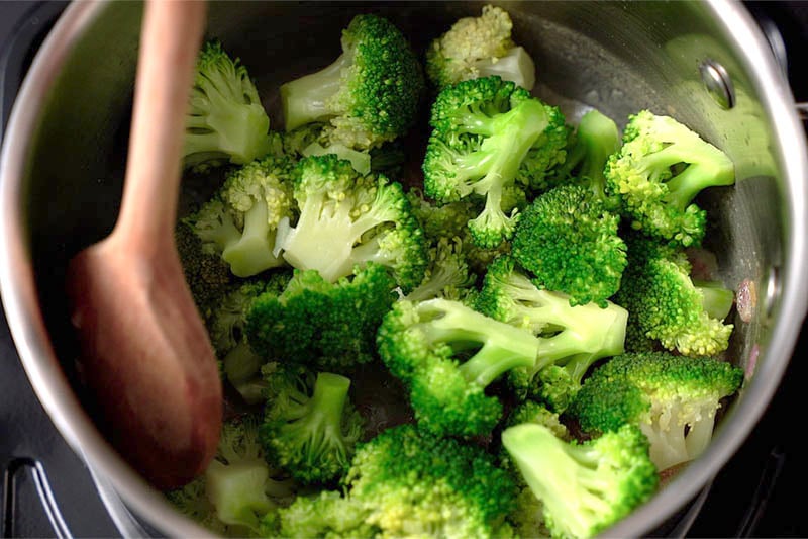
Q1. I'd like the real length of the broccoli stem at (312, 94), please. Report lengths in cm.
A1. The span of the broccoli stem at (312, 94) along its longest direction is 2.9 cm.

Q2. Not the length, the width: how wide is the chopped broccoli at (658, 400) in cm?
A2. In reality, the chopped broccoli at (658, 400) is 4.4 cm wide.

Q3. Determine the physical width of the broccoli stem at (312, 94). Report lengths in cm.
A3. Side to side, the width of the broccoli stem at (312, 94) is about 1.5 cm.

